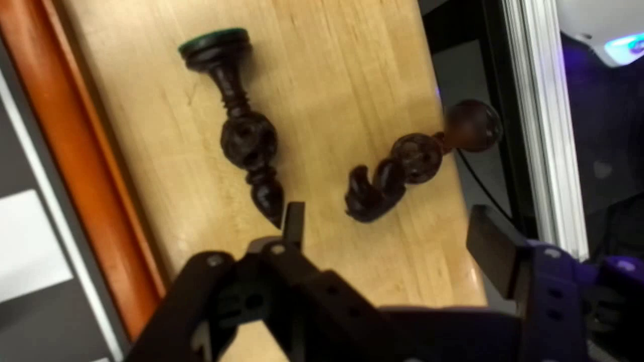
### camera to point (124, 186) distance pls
approximately 6.4 inches

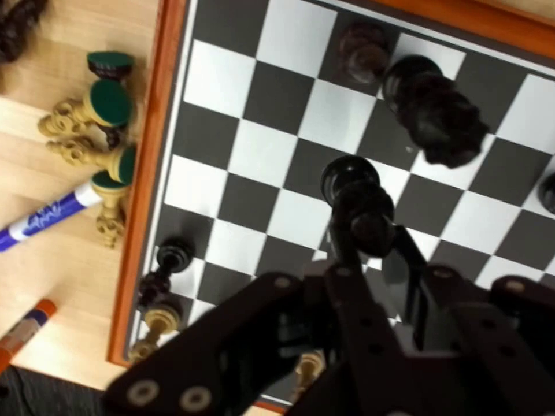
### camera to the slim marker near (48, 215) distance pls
approximately 13.3 inches

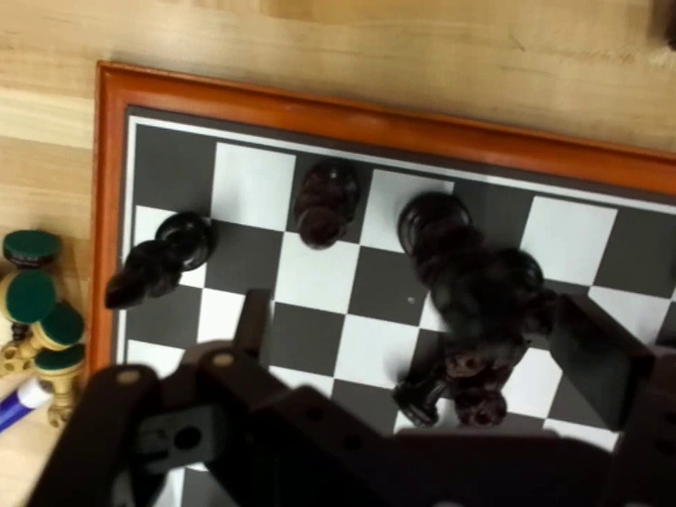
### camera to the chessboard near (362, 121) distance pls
approximately 10.0 inches

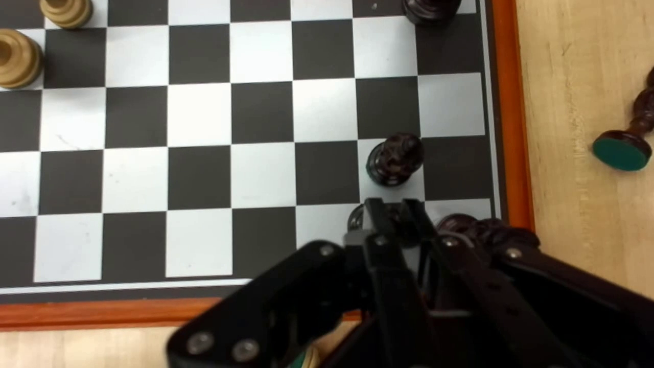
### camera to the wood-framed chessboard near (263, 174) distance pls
approximately 9.2 inches

